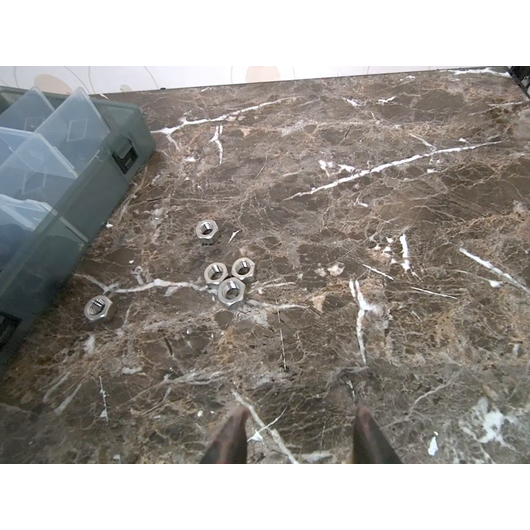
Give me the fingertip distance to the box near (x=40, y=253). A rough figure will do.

Around 26 cm.

